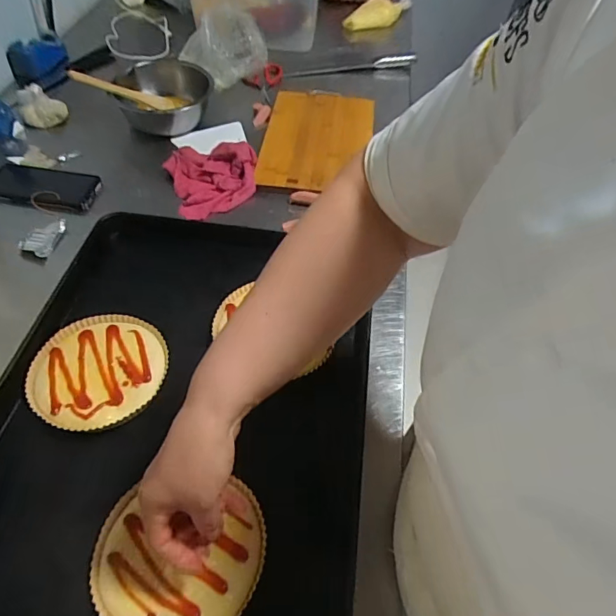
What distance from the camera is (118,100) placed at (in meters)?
0.788

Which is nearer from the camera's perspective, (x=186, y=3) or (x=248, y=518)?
(x=248, y=518)

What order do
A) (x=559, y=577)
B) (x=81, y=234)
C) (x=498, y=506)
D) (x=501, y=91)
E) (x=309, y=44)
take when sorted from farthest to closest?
1. (x=309, y=44)
2. (x=81, y=234)
3. (x=501, y=91)
4. (x=498, y=506)
5. (x=559, y=577)

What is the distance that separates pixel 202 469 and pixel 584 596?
0.786 ft

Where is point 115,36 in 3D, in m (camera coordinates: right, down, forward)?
(-0.426, -0.601, 1.044)

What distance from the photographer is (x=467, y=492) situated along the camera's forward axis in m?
0.229

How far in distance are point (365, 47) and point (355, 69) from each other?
0.541ft

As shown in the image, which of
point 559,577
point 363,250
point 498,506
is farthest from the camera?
point 363,250

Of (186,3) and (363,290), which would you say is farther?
(186,3)

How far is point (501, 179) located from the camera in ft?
0.739

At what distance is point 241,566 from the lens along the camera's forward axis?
41.3cm

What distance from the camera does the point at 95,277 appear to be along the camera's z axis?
0.620m

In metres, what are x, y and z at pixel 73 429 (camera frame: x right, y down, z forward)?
(-0.240, 0.124, 0.483)

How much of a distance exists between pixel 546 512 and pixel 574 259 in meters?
0.099

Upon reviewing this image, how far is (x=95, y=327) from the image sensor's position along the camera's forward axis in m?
0.566

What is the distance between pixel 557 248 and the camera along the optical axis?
19.2 cm

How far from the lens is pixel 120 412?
19.65 inches

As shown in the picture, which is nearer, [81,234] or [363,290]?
[363,290]

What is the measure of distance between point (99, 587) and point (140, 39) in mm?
1088

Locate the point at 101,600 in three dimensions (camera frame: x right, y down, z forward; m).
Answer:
(-0.172, 0.243, 0.393)

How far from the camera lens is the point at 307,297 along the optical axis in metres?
0.354

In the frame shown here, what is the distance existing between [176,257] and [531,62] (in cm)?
53.1

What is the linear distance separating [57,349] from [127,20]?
2.856 ft
